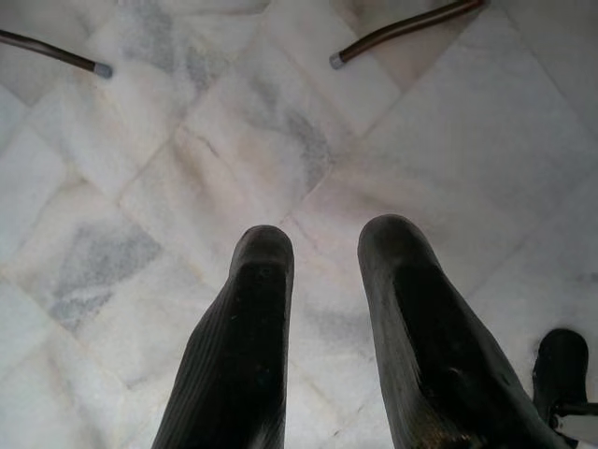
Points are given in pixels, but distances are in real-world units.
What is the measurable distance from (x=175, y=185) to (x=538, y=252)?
0.61m

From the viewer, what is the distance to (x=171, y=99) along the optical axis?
0.69m

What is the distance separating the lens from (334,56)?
0.65 metres

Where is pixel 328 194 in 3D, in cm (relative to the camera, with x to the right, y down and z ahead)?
(4.4, -4.7, 64.6)

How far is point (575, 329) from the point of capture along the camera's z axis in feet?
1.84

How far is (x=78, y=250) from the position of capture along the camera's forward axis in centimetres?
70.0

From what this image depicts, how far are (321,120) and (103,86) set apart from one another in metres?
0.43

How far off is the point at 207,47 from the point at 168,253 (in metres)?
0.38

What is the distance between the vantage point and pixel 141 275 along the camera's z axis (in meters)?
0.68

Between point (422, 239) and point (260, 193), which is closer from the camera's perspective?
point (422, 239)

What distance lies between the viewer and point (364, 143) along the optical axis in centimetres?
64.2

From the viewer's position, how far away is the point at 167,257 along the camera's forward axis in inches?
26.59

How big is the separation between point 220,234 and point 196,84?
10.85 inches

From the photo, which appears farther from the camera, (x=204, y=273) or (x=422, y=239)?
(x=204, y=273)

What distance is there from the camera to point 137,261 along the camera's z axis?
683 mm

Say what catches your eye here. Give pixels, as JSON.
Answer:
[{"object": "white marble floor tiles", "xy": [234, 141]}]

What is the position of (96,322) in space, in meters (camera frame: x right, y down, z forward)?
(-0.374, 0.183, 0.687)
